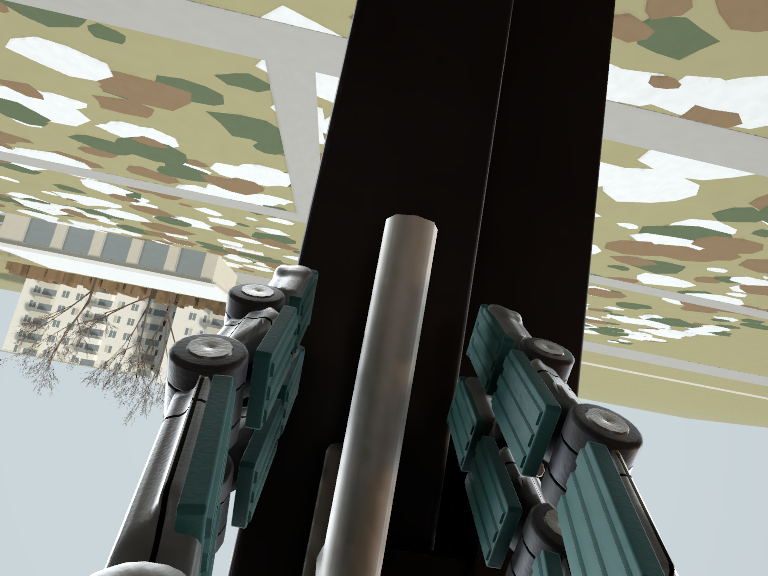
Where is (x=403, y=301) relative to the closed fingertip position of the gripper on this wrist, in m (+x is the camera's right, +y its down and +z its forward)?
(0.005, -0.023, 0.001)

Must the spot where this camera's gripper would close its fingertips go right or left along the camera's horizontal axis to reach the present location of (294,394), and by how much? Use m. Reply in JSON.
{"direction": "left", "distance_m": 0.031}

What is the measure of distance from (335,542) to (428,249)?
0.09 m

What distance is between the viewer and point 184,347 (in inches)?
3.56

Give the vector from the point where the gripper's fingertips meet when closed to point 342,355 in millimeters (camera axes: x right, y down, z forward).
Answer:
(-18, 0, 50)

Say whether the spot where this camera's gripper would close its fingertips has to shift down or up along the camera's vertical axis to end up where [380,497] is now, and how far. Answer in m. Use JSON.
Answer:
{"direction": "down", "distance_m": 0.033}

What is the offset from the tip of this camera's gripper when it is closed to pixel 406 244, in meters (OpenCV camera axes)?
(0.006, -0.042, 0.005)

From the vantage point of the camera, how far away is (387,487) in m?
0.14

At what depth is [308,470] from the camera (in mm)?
187

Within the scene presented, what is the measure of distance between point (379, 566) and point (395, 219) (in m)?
0.10

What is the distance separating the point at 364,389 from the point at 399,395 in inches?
0.43

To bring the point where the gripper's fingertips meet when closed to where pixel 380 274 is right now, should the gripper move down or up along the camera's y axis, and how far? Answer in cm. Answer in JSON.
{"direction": "up", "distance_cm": 3.2}

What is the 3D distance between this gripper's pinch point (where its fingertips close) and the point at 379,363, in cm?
0.5

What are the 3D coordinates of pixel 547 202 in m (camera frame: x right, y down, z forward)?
(0.088, -0.046, 0.255)

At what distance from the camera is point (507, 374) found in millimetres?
126

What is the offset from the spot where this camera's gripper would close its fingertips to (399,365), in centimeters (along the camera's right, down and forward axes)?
(0.4, -0.4, -0.1)

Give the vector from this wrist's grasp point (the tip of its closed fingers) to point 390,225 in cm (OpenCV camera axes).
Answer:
(0.1, -4.8, 1.1)

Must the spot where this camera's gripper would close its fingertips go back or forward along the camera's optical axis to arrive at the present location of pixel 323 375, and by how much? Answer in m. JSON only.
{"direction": "forward", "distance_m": 0.048}

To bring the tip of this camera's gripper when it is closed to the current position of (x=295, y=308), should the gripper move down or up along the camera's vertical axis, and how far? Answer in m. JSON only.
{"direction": "up", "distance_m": 0.022}

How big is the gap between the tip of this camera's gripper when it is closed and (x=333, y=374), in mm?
54
